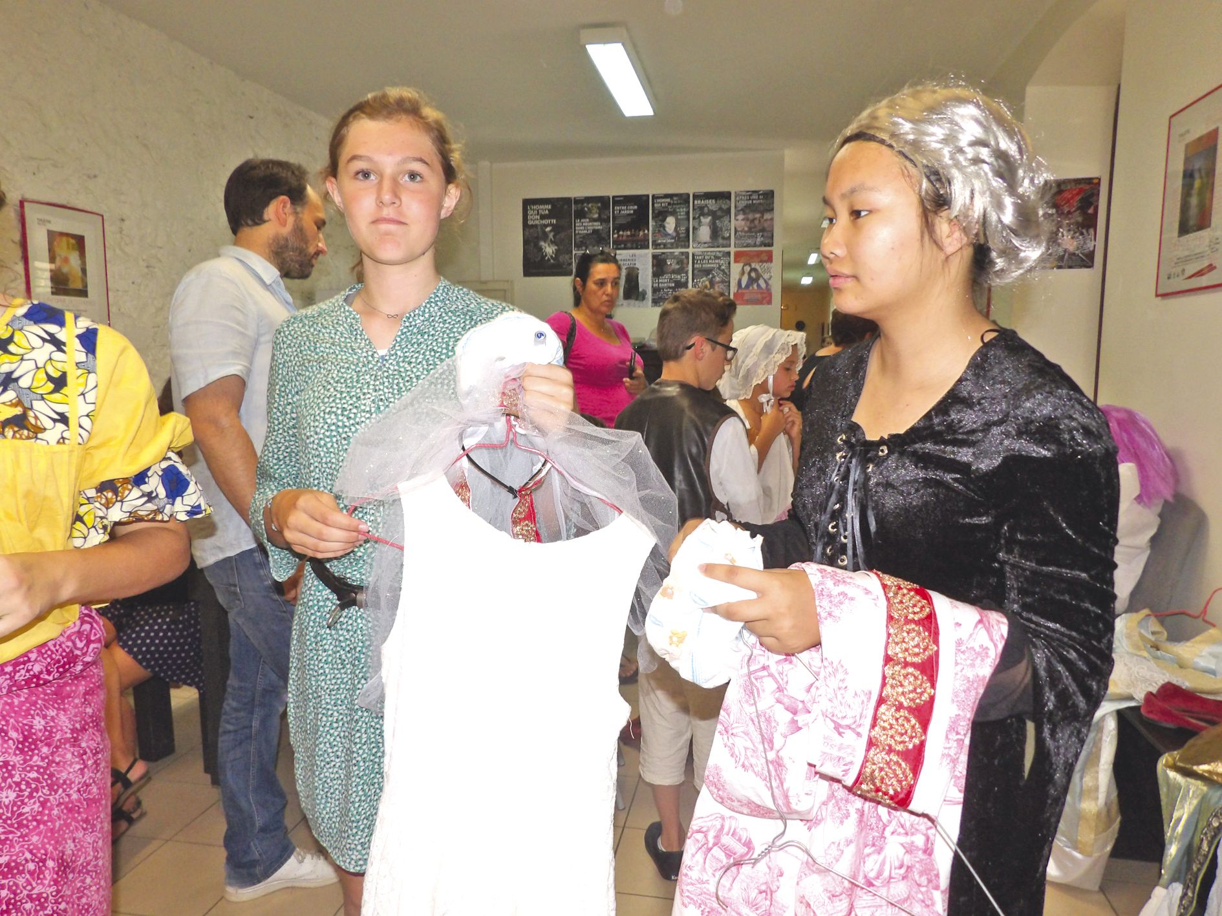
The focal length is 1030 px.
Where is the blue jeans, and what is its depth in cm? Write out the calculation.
Location: (252, 718)
Edges: (252, 547), (255, 882)
Span in pixels = √((255 - 252)² + (882 - 547)²) = 335 px
Physical span ≈ 82.3 cm
Distance = focal length · physical span / span in pixels = 1030 · 82.3 / 335 = 253.0 cm
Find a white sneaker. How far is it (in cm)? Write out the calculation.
Location: (289, 877)
Edges: (225, 896), (330, 863)
Span in pixels = √((330 - 225)² + (896 - 863)²) = 110 px
Physical span ≈ 28.3 cm
Distance = focal length · physical span / span in pixels = 1030 · 28.3 / 110 = 265.0 cm
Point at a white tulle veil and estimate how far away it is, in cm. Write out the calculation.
Location: (496, 470)
Edges: (339, 478), (650, 459)
Span in pixels = √((650 - 339)² + (478 - 459)²) = 312 px
Physical span ≈ 44.6 cm
Distance = focal length · physical span / span in pixels = 1030 · 44.6 / 312 = 147.2 cm
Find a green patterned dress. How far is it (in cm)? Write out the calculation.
Location: (314, 461)
Edges: (329, 851), (358, 285)
Span in pixels = √((358 - 329)² + (851 - 285)²) = 567 px
Physical span ≈ 88.9 cm
Distance = focal length · physical span / span in pixels = 1030 · 88.9 / 567 = 161.5 cm
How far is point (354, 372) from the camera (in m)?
1.598
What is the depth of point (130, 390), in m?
1.406
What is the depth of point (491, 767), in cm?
138.7
